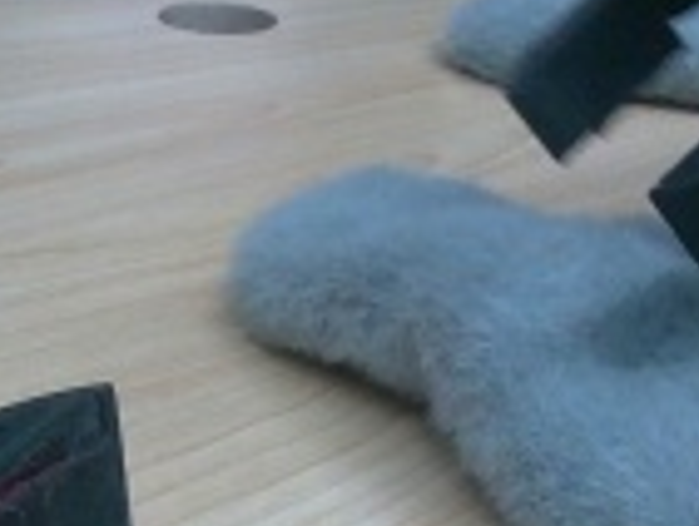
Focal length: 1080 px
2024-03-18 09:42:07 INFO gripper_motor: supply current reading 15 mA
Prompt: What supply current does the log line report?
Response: The log line reports a supply current of 15 mA.

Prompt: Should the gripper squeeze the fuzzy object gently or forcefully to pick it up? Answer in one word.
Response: Gently

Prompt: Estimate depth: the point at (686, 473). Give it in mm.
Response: 183

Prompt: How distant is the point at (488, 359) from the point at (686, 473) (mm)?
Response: 47

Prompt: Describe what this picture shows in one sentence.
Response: A blurry close-up shows a fuzzy blue-grey object on a pale wooden surface, with another similar item at the top right and dark gripper parts at the edges.

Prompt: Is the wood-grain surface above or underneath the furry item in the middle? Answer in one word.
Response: Underneath

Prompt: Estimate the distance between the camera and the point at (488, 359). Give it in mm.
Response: 212

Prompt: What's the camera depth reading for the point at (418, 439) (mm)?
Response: 231

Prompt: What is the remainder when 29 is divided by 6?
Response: The remainder is 5

